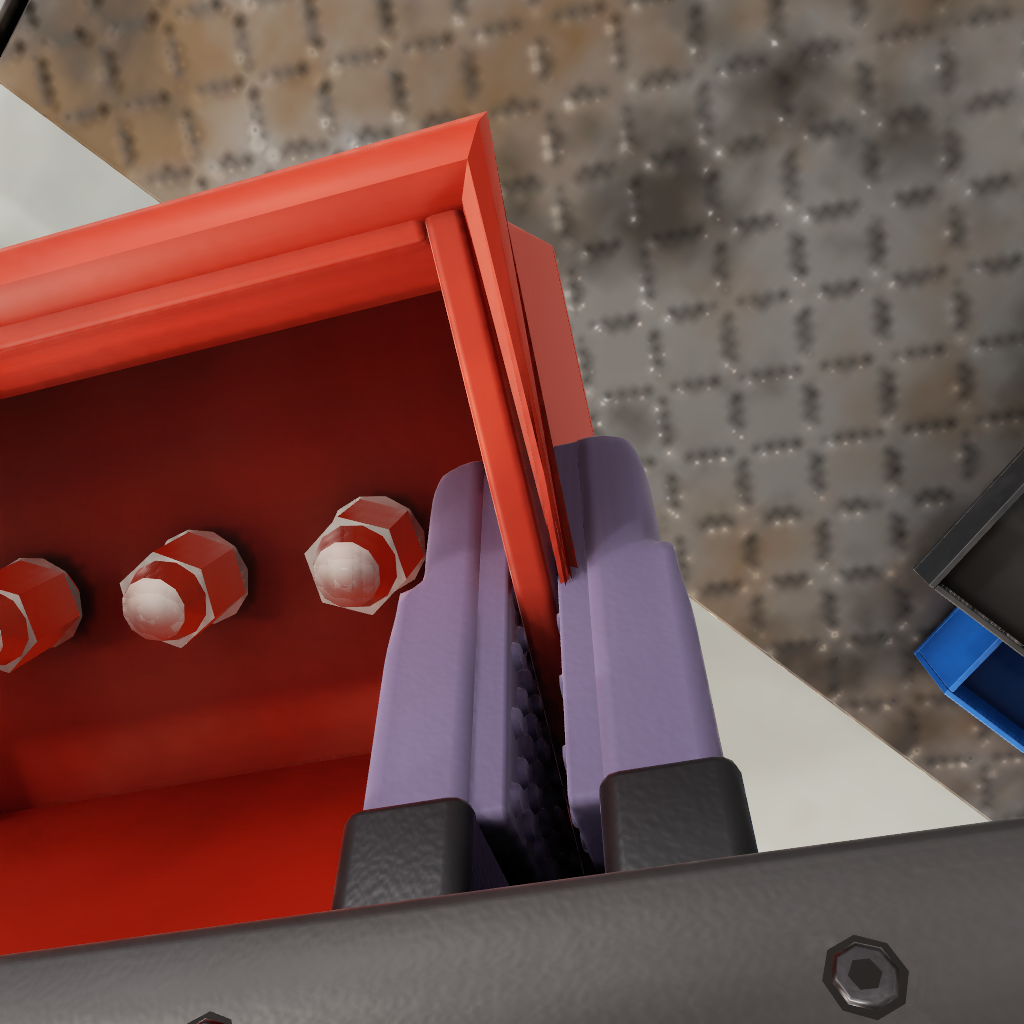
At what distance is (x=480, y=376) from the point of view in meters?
0.095

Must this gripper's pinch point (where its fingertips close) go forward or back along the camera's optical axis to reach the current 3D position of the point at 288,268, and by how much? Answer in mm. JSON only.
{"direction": "back", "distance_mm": 36}

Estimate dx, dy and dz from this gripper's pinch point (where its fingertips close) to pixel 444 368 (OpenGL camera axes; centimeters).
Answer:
(-2.2, 3.7, -7.6)

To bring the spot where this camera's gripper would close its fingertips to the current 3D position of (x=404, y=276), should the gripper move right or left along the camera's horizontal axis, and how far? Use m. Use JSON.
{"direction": "left", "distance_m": 0.022}

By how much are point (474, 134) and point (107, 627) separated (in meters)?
0.184

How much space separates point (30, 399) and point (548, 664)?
0.172m

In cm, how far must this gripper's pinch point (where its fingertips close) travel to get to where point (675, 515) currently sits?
54.3

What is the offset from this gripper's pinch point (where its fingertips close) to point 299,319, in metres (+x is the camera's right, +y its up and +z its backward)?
(-0.048, 0.043, -0.051)

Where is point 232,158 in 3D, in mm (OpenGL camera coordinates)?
(-191, 241, -646)

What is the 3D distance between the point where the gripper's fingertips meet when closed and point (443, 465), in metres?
0.085

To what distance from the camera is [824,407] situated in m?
0.634

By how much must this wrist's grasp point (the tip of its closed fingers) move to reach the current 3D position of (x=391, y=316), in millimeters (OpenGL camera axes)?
(-33, 49, -75)

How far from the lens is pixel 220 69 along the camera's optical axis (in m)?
0.634

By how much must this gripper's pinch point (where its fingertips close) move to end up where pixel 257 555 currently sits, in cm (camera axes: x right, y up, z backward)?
(-6.7, -0.4, -9.1)

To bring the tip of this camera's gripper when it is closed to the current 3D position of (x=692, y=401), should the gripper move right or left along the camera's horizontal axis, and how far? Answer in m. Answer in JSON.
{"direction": "right", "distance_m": 0.116}

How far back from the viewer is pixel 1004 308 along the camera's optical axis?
0.606 m

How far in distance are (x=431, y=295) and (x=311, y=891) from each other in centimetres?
12.2

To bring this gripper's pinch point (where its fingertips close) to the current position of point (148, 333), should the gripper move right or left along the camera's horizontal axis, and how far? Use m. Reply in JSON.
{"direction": "left", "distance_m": 0.055}

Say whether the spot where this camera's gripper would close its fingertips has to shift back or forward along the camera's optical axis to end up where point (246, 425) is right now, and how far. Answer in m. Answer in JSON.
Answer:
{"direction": "forward", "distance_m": 0.084}

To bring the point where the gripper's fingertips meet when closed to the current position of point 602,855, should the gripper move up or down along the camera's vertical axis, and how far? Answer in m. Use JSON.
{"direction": "down", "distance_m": 0.024}
